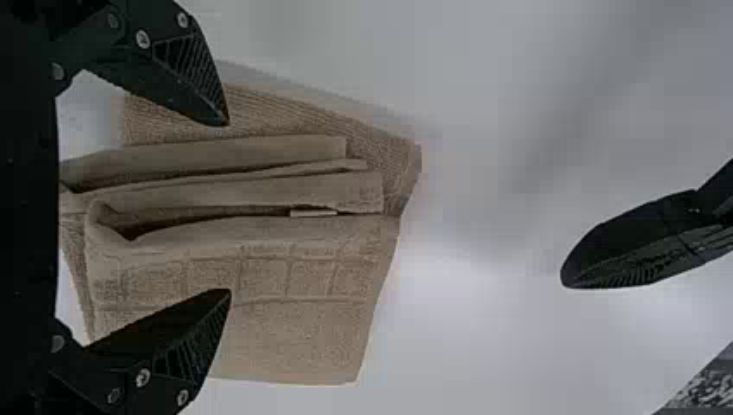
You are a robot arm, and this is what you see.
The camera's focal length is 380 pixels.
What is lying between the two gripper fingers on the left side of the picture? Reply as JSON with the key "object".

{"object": "folded towel"}

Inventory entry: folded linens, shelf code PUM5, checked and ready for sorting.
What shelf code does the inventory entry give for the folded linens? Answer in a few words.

Shelf code PUM5

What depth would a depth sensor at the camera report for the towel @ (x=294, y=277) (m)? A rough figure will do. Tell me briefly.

Approximately 0.27 m.

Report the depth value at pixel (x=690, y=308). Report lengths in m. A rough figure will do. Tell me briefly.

Close to 0.43 m.

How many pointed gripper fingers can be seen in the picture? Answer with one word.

Three

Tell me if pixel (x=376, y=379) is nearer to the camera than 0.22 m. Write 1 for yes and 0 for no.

0

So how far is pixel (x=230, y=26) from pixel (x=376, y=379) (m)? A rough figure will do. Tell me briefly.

Best guess: 0.33 m.

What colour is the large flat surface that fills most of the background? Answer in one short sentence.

The surface is pale grey.

